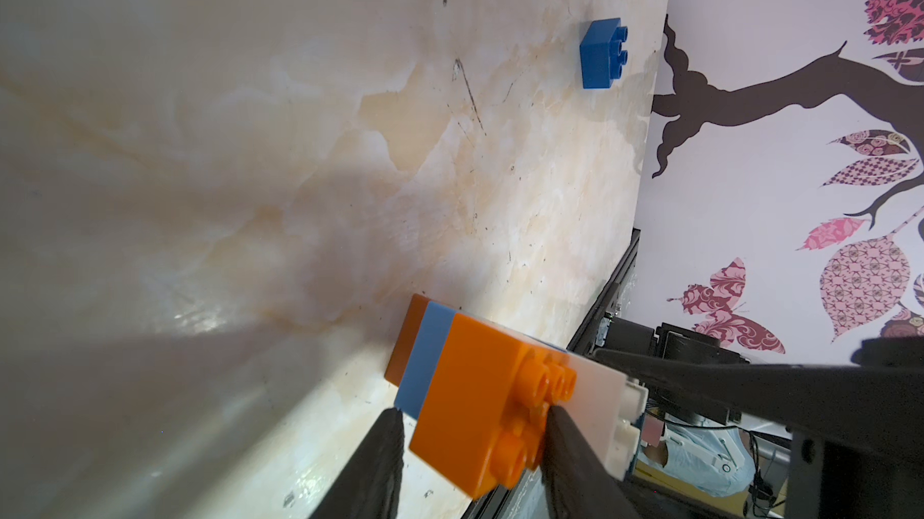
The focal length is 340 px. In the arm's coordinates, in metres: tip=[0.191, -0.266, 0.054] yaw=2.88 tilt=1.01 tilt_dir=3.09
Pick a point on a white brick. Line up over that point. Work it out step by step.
White brick: pixel (606, 408)
Going straight down, the gripper lands at: (369, 375)
Offset right in the picture ≈ 0.029 m
Offset up in the picture ≈ 0.000 m
Picture right, in the arm's axes = (cos(yaw), sin(yaw)) = (cos(2.88), sin(2.88)) = (-0.966, 0.259)
Picture up, in the arm's axes = (-sin(yaw), cos(yaw)) = (-0.259, -0.966)
Move = offset right * picture right + offset up * picture up = 0.029 * (-0.966, 0.259) + 0.000 * (-0.259, -0.966) = (-0.028, 0.008) m
Goal = tip + move = (0.191, -0.266) + (-0.028, 0.008) = (0.163, -0.258) m
Length of the move = sqrt((-0.028)^2 + 0.008^2) = 0.029 m
Lined up already (within 0.02 m)? 0.029 >= 0.02, so no
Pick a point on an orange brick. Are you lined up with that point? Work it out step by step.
Orange brick: pixel (469, 408)
Going straight down, the gripper lands at: (369, 375)
Offset right in the picture ≈ -0.014 m (measured parallel to the ground, though from here the point appears right of the landing spot)
Offset up in the picture ≈ 0.021 m (measured parallel to the ground, though from here the point appears below the landing spot)
Picture right, in the arm's axes = (cos(yaw), sin(yaw)) = (cos(2.88), sin(2.88)) = (-0.966, 0.259)
Picture up, in the arm's axes = (-sin(yaw), cos(yaw)) = (-0.259, -0.966)
Move = offset right * picture right + offset up * picture up = -0.014 * (-0.966, 0.259) + 0.021 * (-0.259, -0.966) = (0.008, -0.024) m
Goal = tip + move = (0.191, -0.266) + (0.008, -0.024) = (0.199, -0.290) m
Length of the move = sqrt(0.008^2 + (-0.024)^2) = 0.025 m
Lined up (within 0.02 m)? 0.025 >= 0.02, so no
